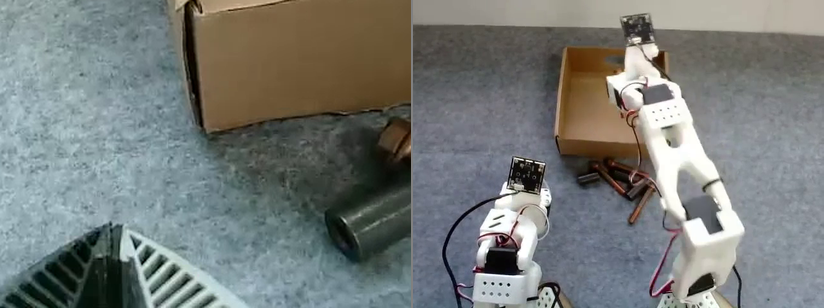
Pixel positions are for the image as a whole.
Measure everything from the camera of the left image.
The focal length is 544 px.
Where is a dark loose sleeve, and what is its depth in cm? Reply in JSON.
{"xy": [391, 214], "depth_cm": 15.9}
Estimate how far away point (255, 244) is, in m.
0.175
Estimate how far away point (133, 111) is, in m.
0.209
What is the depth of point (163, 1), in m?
0.235
